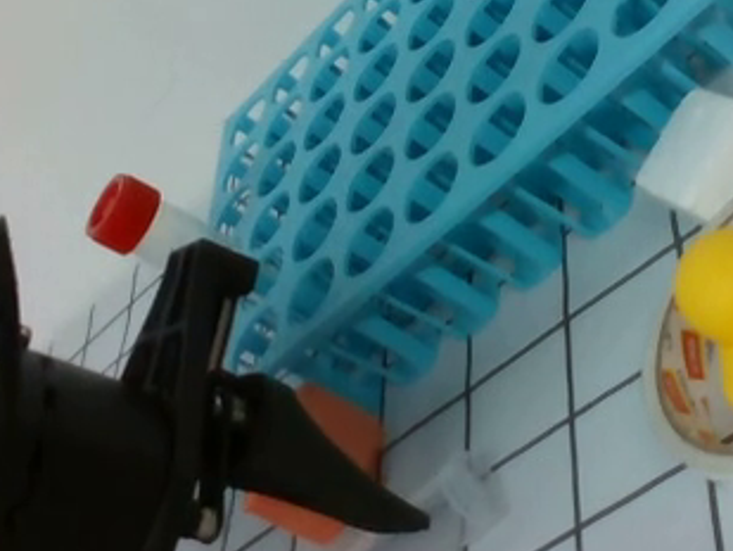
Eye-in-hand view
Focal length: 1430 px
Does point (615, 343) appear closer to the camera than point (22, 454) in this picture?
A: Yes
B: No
B: No

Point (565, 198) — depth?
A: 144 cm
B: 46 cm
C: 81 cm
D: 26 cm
B: 46 cm

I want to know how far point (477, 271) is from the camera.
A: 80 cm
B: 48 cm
B: 48 cm

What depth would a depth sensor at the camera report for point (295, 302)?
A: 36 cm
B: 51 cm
B: 51 cm

